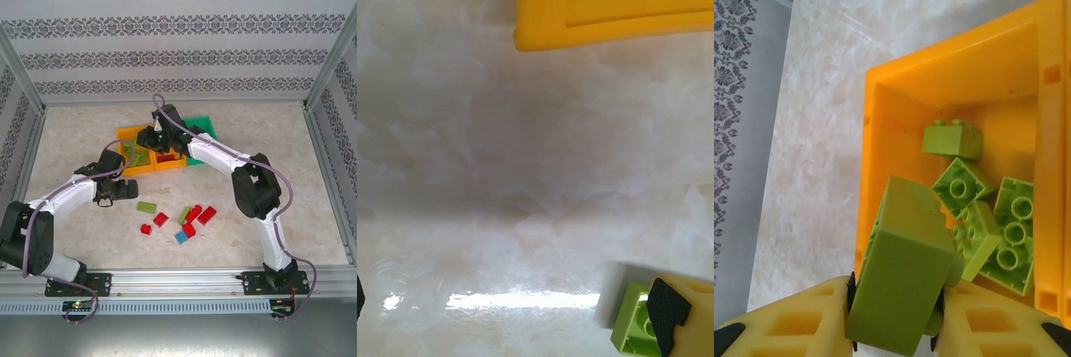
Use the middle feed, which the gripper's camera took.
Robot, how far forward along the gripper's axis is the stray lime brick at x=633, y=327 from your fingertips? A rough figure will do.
0.03 metres from the fingertips.

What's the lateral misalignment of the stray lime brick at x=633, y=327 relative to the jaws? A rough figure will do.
Probably 0.06 metres right.

